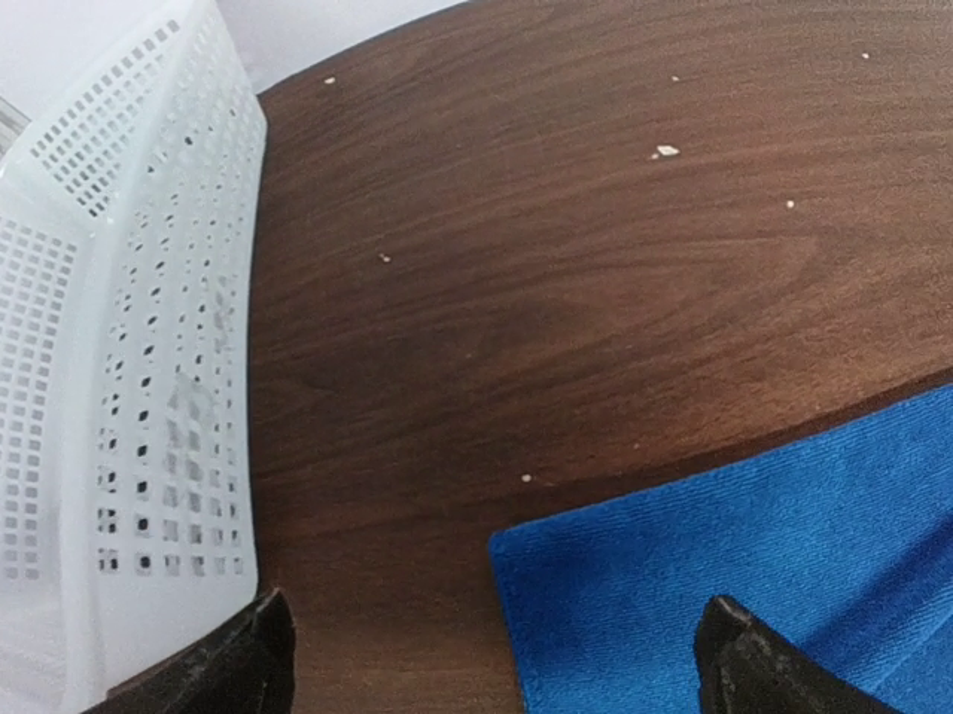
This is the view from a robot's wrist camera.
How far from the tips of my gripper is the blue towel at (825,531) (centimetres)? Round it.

11 centimetres

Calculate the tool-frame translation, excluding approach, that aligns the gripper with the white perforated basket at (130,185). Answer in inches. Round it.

4 inches left / 4 inches up

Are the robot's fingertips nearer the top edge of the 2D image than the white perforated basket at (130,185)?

no

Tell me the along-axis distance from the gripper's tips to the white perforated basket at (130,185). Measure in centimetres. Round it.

6 centimetres

